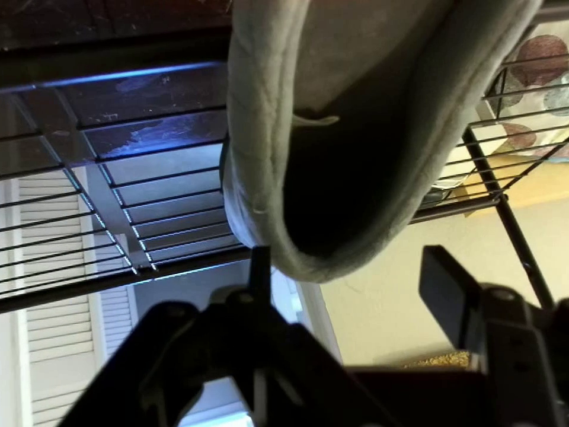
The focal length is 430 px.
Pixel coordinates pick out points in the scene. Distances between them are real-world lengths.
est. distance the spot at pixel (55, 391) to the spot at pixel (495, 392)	1.4 metres.
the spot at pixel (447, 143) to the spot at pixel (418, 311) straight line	1.2 metres.
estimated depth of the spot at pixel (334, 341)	1.2 metres.
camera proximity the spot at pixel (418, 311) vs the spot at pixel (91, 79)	The spot at pixel (91, 79).
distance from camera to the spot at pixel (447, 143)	0.2 metres.
